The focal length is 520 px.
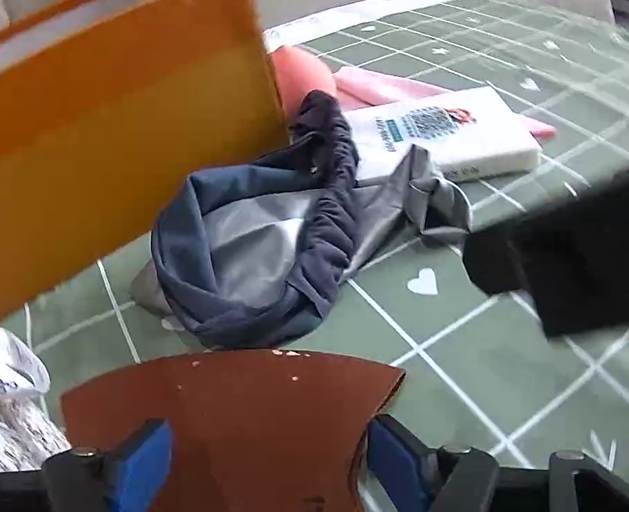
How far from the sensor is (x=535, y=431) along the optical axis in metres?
0.150

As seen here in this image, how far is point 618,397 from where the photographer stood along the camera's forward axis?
152 millimetres

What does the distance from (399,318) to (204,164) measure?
13.2 centimetres

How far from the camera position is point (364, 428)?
0.144m

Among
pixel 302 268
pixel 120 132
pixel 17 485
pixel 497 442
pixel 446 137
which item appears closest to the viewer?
pixel 17 485

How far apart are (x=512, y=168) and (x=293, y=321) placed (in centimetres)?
14.1

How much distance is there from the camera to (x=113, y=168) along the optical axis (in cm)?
23.2

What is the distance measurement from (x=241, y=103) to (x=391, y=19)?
0.295 m

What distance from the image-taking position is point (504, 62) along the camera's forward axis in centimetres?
36.2

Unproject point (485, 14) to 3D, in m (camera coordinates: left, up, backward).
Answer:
(-0.176, 0.246, -0.463)

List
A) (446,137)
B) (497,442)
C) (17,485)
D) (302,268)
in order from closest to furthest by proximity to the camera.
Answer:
(17,485)
(497,442)
(302,268)
(446,137)

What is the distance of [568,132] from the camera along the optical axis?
278 mm

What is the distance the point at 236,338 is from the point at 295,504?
0.251 ft

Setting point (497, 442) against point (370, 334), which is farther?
point (370, 334)

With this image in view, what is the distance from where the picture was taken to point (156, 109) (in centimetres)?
23.1

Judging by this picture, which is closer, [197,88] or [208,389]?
[208,389]

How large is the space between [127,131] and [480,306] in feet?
0.570

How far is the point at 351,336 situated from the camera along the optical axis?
193 millimetres

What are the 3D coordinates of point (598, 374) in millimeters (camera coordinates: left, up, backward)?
(-102, -39, -160)

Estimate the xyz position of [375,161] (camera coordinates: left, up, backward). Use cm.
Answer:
(-3.0, 4.7, -25.3)

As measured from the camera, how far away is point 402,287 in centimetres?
20.7

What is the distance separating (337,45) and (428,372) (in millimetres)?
349

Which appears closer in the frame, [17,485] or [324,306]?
[17,485]
